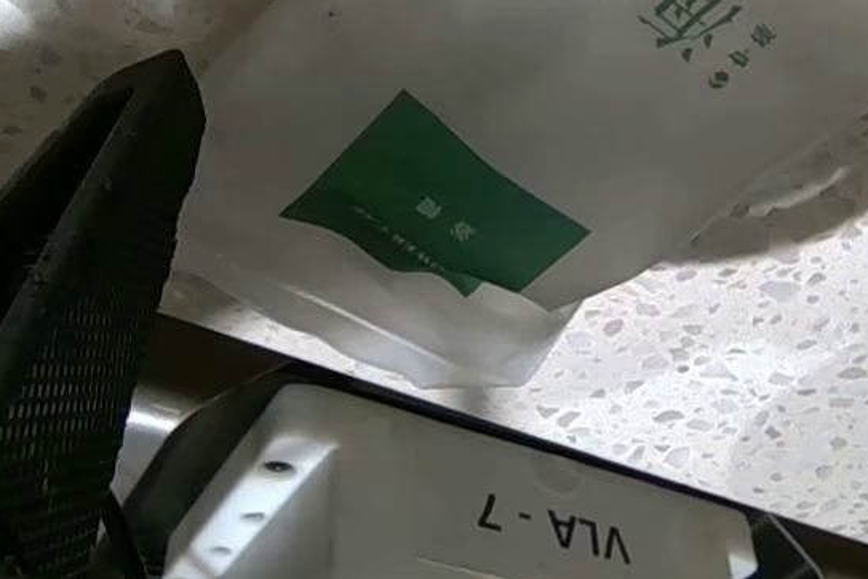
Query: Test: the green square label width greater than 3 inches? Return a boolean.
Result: false
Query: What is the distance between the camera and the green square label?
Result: around 5.2 inches
